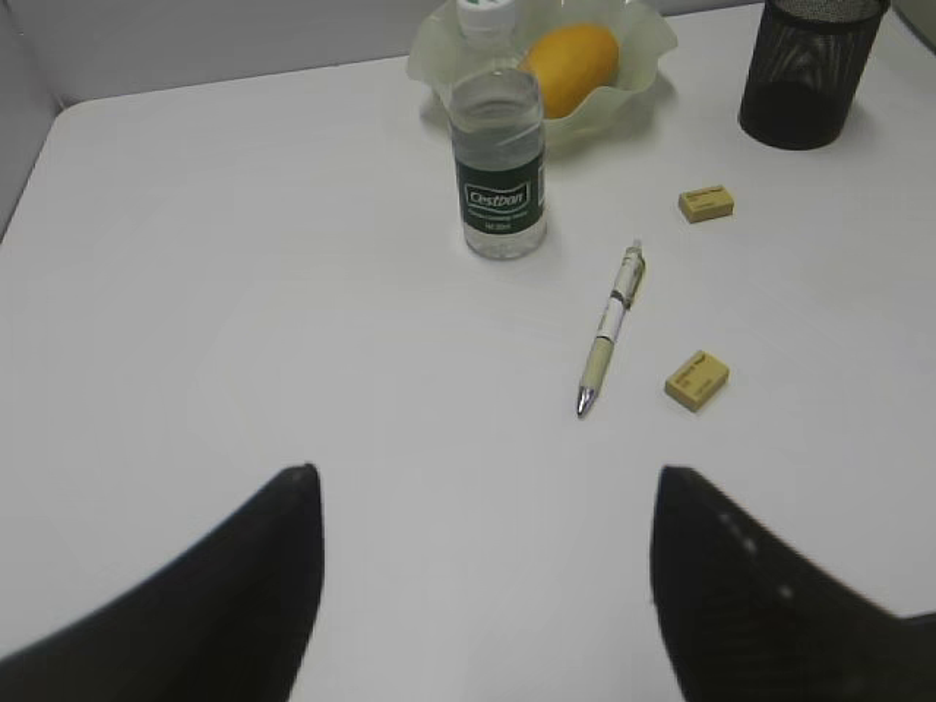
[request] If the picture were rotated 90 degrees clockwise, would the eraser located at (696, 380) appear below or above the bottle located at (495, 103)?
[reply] below
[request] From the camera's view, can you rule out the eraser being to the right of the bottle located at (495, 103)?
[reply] no
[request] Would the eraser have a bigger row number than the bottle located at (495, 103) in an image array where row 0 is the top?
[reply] yes
